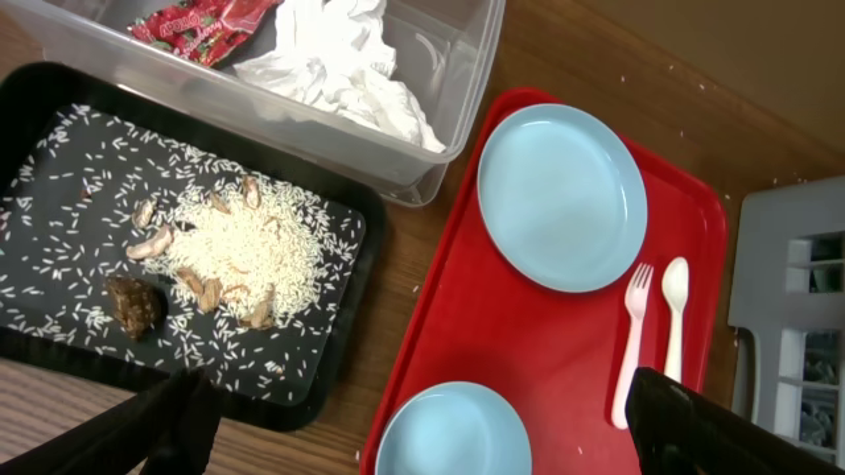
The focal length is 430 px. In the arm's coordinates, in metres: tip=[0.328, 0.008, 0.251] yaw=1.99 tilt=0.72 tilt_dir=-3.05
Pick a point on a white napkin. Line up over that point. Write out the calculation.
White napkin: at (326, 67)
Where the gripper would land: (335, 348)
Gap right in the image ~ -0.020 m
Gap up in the image ~ 0.220 m
Image right, in the arm's axes = (cos(yaw), sin(yaw)) = (cos(1.99), sin(1.99)) = (-0.407, 0.913)
Image up, in the arm's axes = (-sin(yaw), cos(yaw)) = (-0.913, -0.407)
Move = gap right * image right + gap up * image up = -0.020 * (-0.407, 0.913) + 0.220 * (-0.913, -0.407) = (-0.193, -0.108) m
New position = tip + move = (0.328, 0.008) + (-0.193, -0.108) = (0.135, -0.100) m
Distance to move = sqrt((-0.193)**2 + (-0.108)**2) = 0.221 m
Lined up before moving (within 0.02 m)? 0.221 >= 0.02, so no
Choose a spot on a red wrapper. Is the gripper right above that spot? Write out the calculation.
Red wrapper: at (198, 28)
Where the gripper would land: (335, 348)
Gap right in the image ~ -0.124 m
Gap up in the image ~ 0.255 m
Image right, in the arm's axes = (cos(yaw), sin(yaw)) = (cos(1.99), sin(1.99)) = (-0.407, 0.913)
Image up, in the arm's axes = (-sin(yaw), cos(yaw)) = (-0.913, -0.407)
Move = gap right * image right + gap up * image up = -0.124 * (-0.407, 0.913) + 0.255 * (-0.913, -0.407) = (-0.182, -0.217) m
New position = tip + move = (0.328, 0.008) + (-0.182, -0.217) = (0.146, -0.209) m
Distance to move = sqrt((-0.182)**2 + (-0.217)**2) = 0.283 m
Lined up (within 0.02 m)? 0.283 >= 0.02, so no
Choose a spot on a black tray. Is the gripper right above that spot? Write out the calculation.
Black tray: at (45, 86)
Where the gripper would land: (335, 348)
Gap right in the image ~ -0.214 m
Gap up in the image ~ 0.181 m
Image right, in the arm's axes = (cos(yaw), sin(yaw)) = (cos(1.99), sin(1.99)) = (-0.407, 0.913)
Image up, in the arm's axes = (-sin(yaw), cos(yaw)) = (-0.913, -0.407)
Move = gap right * image right + gap up * image up = -0.214 * (-0.407, 0.913) + 0.181 * (-0.913, -0.407) = (-0.078, -0.269) m
New position = tip + move = (0.328, 0.008) + (-0.078, -0.269) = (0.250, -0.261) m
Distance to move = sqrt((-0.078)**2 + (-0.269)**2) = 0.280 m
Lined up (within 0.02 m)? 0.280 >= 0.02, so no
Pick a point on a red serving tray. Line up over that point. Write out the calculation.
Red serving tray: at (523, 338)
Where the gripper would land: (335, 348)
Gap right in the image ~ 0.170 m
Gap up in the image ~ 0.008 m
Image right, in the arm's axes = (cos(yaw), sin(yaw)) = (cos(1.99), sin(1.99)) = (-0.407, 0.913)
Image up, in the arm's axes = (-sin(yaw), cos(yaw)) = (-0.913, -0.407)
Move = gap right * image right + gap up * image up = 0.170 * (-0.407, 0.913) + 0.008 * (-0.913, -0.407) = (-0.076, 0.152) m
New position = tip + move = (0.328, 0.008) + (-0.076, 0.152) = (0.252, 0.160) m
Distance to move = sqrt((-0.076)**2 + 0.152**2) = 0.170 m
Lined up before moving (within 0.02 m)? 0.170 >= 0.02, so no
